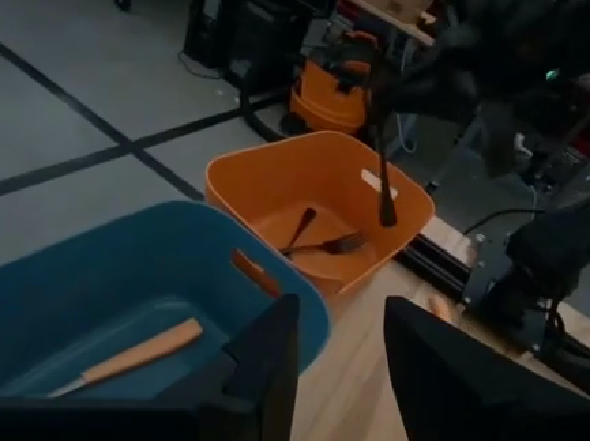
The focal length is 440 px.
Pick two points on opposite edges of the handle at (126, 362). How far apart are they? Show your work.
Actual span ≈ 10.6 cm
Opposite edges: (85, 383), (199, 326)
Span in the image = √((199 − 85)² + (383 − 326)²) = 127 px
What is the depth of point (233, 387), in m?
0.062
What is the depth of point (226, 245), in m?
0.401
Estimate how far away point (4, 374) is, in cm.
32.6
